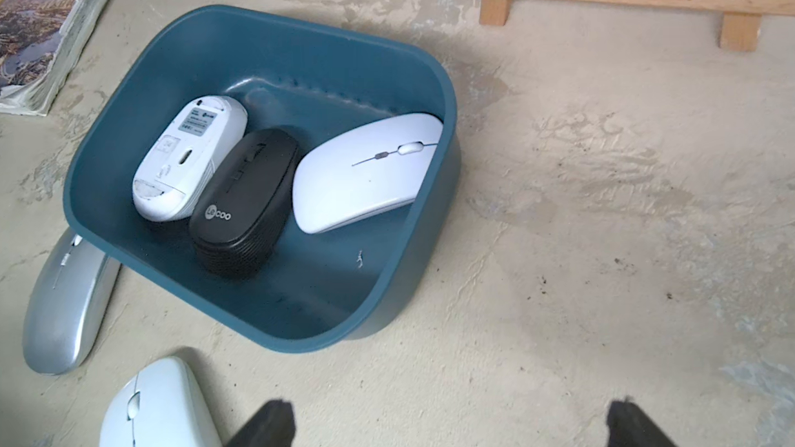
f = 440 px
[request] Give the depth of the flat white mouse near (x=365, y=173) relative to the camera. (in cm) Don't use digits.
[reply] twenty-seven centimetres
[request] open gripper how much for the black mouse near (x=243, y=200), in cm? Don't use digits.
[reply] six centimetres
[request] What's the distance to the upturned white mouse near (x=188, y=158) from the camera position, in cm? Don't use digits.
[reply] thirty-one centimetres
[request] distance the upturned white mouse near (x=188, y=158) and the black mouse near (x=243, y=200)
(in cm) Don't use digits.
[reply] six centimetres
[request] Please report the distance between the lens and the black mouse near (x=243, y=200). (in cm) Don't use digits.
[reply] twenty-eight centimetres
